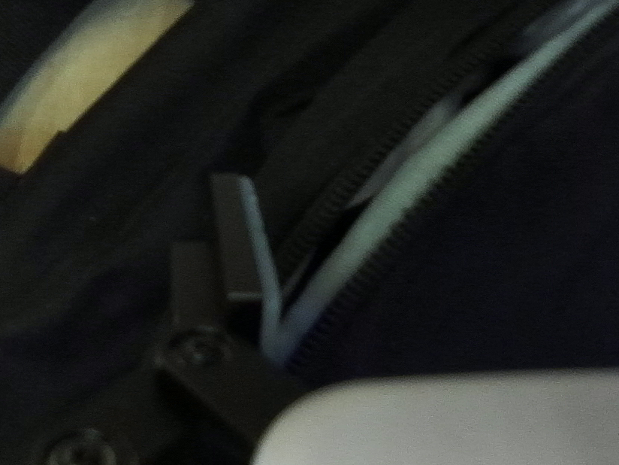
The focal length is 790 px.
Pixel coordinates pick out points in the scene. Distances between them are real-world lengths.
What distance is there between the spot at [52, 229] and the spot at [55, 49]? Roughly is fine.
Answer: Roughly 6 centimetres.
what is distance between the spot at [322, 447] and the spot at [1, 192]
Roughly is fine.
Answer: Roughly 16 centimetres.
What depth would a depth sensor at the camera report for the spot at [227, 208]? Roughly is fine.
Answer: Roughly 15 centimetres.
